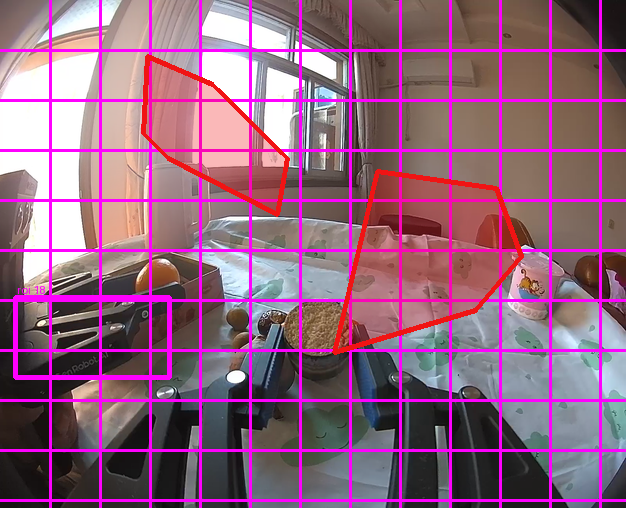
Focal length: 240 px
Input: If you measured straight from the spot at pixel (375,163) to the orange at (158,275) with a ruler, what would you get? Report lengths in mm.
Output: 2717 mm
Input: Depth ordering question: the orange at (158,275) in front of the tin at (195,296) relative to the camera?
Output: yes
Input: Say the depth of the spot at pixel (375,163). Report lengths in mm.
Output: 2453 mm
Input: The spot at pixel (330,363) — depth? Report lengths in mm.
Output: 102 mm
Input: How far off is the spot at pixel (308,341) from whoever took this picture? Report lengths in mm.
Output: 103 mm
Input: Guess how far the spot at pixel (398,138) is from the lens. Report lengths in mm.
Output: 2220 mm
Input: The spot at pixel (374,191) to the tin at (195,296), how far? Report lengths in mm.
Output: 2575 mm
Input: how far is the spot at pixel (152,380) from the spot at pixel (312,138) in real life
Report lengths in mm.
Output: 2095 mm
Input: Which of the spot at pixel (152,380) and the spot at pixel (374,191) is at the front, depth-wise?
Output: the spot at pixel (152,380)
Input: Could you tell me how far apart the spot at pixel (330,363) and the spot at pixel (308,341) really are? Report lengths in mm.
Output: 14 mm
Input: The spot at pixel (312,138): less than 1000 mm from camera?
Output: no
